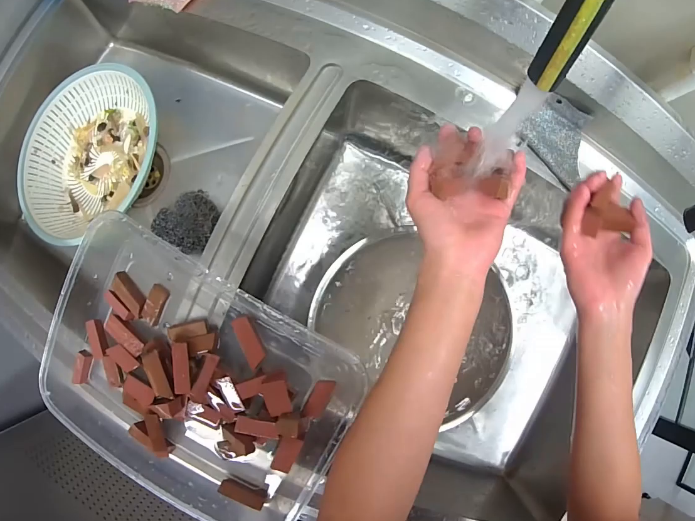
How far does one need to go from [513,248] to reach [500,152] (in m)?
0.355

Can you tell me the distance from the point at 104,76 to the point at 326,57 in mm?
417

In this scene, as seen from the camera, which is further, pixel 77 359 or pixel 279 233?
pixel 279 233

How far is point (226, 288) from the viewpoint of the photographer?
1.227ft

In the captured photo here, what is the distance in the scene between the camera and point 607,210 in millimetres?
263

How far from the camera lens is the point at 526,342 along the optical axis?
583 mm

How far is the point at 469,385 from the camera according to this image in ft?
1.611

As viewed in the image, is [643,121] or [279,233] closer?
[643,121]

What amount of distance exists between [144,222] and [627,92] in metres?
0.683

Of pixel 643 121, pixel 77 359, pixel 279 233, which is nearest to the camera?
pixel 643 121

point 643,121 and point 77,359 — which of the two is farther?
point 77,359

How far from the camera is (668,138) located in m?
0.299

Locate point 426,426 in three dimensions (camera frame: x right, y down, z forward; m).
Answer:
(0.056, 0.123, 0.260)

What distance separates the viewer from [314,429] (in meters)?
0.353

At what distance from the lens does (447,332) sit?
272 millimetres

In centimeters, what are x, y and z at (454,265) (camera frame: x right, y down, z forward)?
(7.9, 0.4, 28.0)

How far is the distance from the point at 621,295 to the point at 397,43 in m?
0.352

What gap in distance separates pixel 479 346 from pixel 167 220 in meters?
0.494

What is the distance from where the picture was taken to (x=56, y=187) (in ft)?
1.806

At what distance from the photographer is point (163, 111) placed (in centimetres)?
59.6

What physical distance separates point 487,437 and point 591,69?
1.871 ft

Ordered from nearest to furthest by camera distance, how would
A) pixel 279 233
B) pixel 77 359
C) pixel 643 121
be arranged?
pixel 643 121 → pixel 77 359 → pixel 279 233

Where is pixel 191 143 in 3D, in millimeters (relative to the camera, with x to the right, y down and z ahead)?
(-267, -193, 591)
